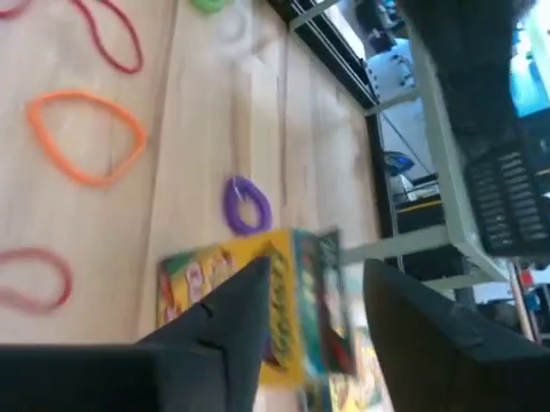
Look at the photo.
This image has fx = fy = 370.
The Euclidean distance from the gripper fingertips to the box at (x=196, y=269) is 4.7 in.
